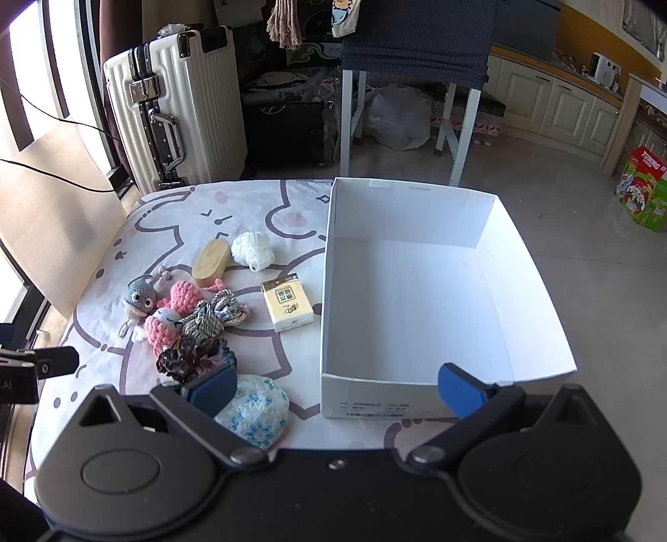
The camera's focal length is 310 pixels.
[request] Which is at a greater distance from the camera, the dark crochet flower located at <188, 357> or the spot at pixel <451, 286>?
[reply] the spot at pixel <451, 286>
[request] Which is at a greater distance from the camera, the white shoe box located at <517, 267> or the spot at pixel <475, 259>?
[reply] the spot at pixel <475, 259>
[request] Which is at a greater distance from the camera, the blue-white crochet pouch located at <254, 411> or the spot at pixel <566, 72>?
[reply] the spot at pixel <566, 72>
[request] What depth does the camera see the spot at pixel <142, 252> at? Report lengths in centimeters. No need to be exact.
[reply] approx. 50cm
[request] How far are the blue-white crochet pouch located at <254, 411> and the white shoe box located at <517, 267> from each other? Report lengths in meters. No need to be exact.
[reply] approx. 0.39m
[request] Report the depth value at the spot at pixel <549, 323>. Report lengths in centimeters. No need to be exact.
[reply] approx. 33cm
